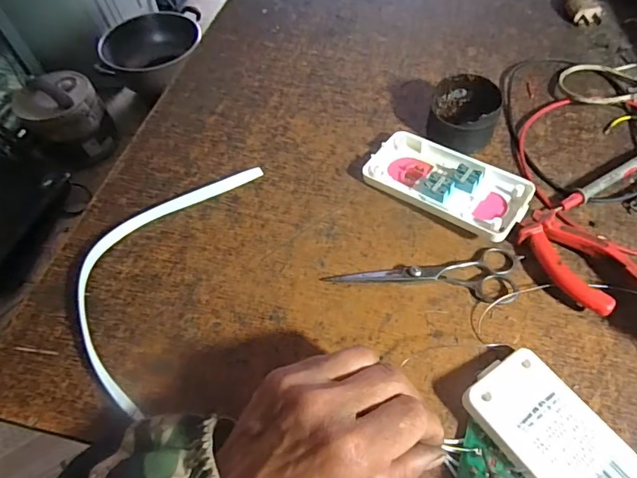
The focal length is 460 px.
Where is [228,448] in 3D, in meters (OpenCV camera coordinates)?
(-0.046, 0.108, 0.236)

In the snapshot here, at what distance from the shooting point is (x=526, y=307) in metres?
0.314

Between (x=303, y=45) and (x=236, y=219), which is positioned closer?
(x=236, y=219)

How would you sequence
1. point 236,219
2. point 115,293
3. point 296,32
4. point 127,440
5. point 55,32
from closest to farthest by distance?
point 127,440
point 115,293
point 236,219
point 296,32
point 55,32

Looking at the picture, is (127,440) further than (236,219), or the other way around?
(236,219)

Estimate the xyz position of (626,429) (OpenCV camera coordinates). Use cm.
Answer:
(19.1, 11.8, 26.5)

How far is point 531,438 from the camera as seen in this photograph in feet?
0.818

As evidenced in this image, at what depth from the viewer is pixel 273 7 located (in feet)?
1.745

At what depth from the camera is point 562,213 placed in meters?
0.353

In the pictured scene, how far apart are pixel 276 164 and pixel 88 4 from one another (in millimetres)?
1423

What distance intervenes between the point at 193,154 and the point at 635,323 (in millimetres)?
368

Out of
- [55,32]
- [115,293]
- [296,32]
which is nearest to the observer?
[115,293]

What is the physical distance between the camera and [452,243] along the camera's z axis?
35.0 centimetres

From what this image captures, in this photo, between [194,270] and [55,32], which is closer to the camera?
[194,270]

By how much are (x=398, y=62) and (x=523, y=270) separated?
25.3 cm

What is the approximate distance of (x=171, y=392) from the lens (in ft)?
0.974

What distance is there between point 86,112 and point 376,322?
133.5 cm

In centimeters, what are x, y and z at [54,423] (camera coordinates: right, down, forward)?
(-16.0, 11.3, 29.0)

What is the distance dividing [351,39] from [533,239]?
11.56 inches

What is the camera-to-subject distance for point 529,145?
0.399 meters

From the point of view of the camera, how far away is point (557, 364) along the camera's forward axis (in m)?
0.290

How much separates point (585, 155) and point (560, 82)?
3.70 inches

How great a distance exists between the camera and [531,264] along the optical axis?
33.5 centimetres
